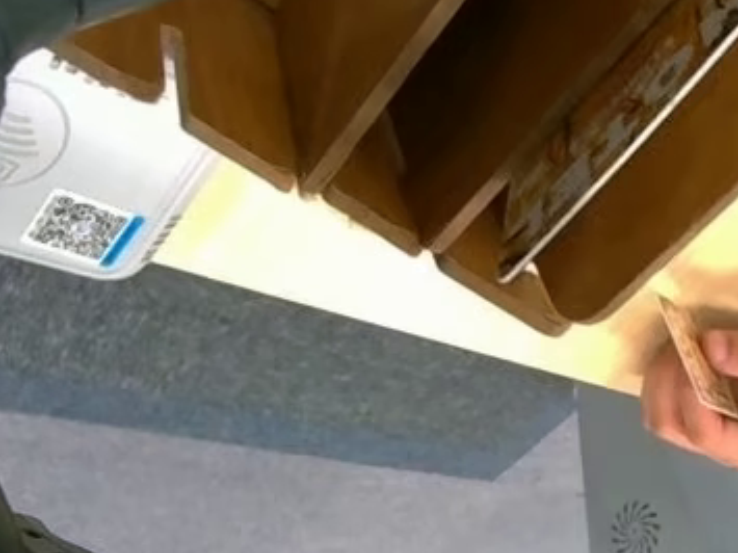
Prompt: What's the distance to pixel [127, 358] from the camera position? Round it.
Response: roughly 1.59 m

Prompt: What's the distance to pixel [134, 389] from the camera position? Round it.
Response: roughly 1.66 m

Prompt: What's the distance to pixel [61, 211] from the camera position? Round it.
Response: roughly 0.25 m

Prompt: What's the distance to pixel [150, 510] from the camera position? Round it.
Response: roughly 2.00 m

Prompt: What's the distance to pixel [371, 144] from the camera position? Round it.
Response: roughly 0.17 m

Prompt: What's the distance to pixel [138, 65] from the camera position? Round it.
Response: roughly 0.16 m

